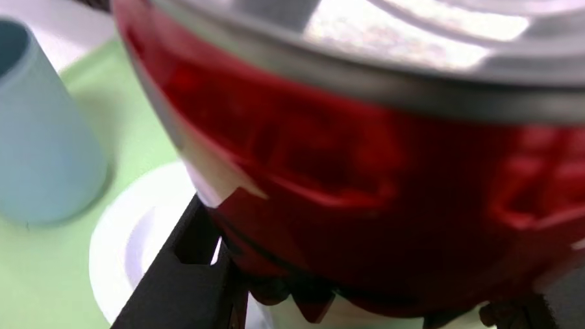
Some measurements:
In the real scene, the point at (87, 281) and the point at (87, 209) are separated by 5.0 centimetres, point to point.
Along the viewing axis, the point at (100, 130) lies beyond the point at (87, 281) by 7.3 centimetres.
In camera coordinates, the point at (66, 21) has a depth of 41.9 centimetres.
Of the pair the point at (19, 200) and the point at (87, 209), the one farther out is the point at (87, 209).
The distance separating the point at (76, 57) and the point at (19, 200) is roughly 18.7 centimetres.
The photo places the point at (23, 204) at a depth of 24.5 centimetres.
